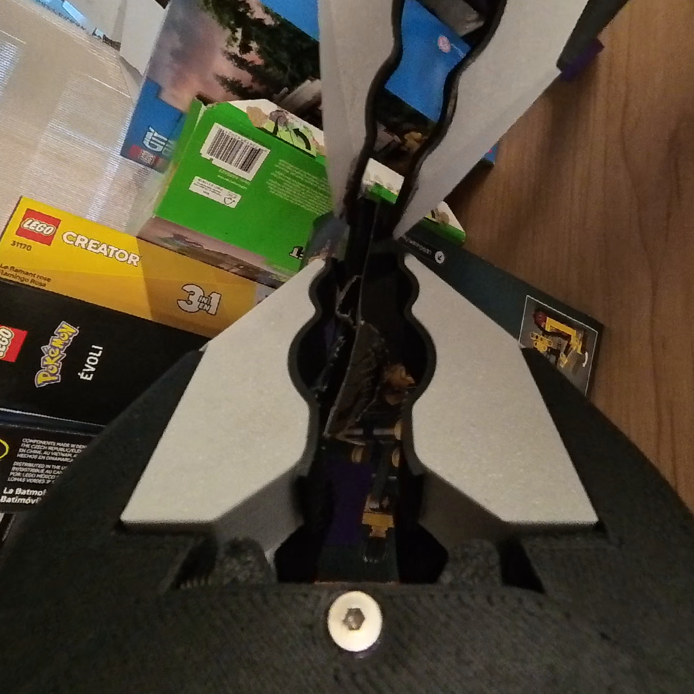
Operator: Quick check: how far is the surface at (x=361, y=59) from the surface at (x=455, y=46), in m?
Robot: Best guess: 0.234 m.
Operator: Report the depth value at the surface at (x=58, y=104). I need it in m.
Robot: About 0.587 m.
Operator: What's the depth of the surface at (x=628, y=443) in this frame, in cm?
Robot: I'd say 7.4 cm.
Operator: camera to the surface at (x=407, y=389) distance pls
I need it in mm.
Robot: It's about 156 mm away.
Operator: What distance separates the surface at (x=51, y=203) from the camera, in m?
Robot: Looks like 0.581 m.
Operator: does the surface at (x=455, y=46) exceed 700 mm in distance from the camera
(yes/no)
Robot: No
